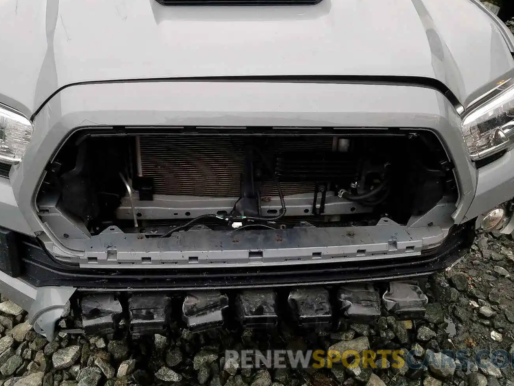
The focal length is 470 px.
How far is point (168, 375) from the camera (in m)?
1.854
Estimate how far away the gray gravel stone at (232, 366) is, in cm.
188.3
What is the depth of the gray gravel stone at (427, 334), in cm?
205.0
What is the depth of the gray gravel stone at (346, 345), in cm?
199.0
